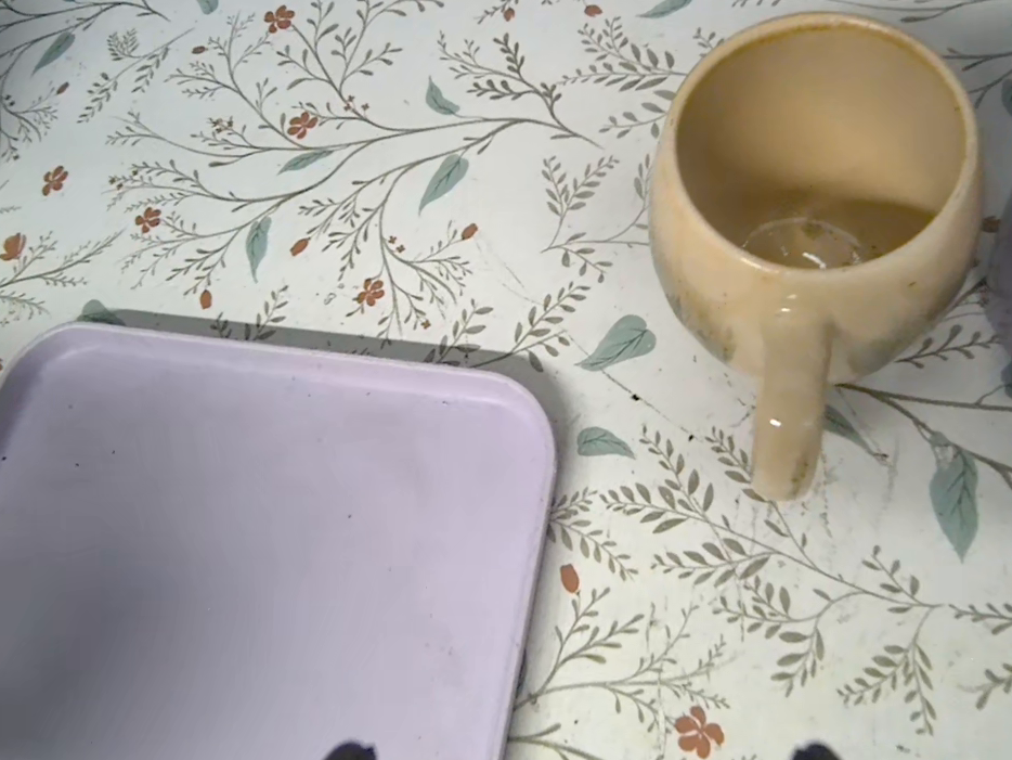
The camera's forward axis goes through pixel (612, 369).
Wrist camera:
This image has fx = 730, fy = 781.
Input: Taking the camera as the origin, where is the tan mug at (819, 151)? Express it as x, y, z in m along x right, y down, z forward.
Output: (0.083, -0.072, 0.257)
